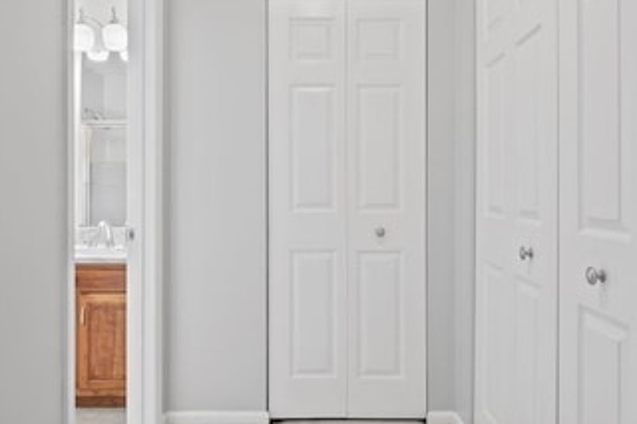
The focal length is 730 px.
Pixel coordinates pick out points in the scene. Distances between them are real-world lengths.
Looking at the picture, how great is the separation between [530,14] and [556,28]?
11.1 inches

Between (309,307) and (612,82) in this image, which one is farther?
(309,307)

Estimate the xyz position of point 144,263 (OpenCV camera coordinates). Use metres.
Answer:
(-0.80, 0.24, 3.36)

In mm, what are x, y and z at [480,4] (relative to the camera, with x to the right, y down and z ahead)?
(690, -881, 3099)

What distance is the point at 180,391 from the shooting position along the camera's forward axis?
3.63 meters

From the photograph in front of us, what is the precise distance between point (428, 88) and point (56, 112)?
2.02 metres

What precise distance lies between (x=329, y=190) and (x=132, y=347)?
3.94ft

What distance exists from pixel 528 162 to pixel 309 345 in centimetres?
170

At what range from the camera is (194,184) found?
3594 mm

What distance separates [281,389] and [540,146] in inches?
78.8

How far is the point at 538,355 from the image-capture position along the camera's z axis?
230 cm

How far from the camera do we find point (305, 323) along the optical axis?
3676mm

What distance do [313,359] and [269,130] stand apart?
45.8 inches

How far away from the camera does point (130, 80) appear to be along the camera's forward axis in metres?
3.35

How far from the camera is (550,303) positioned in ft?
7.09

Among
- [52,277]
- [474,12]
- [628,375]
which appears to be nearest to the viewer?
[628,375]

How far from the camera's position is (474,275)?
322 centimetres

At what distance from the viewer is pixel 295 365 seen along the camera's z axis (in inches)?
145

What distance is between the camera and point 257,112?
3.59 m

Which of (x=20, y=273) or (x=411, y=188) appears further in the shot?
(x=411, y=188)

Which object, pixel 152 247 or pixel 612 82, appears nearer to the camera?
pixel 612 82

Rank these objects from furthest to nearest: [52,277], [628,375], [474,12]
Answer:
[474,12]
[52,277]
[628,375]

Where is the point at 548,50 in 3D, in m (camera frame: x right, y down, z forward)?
(0.68, -0.48, 2.15)
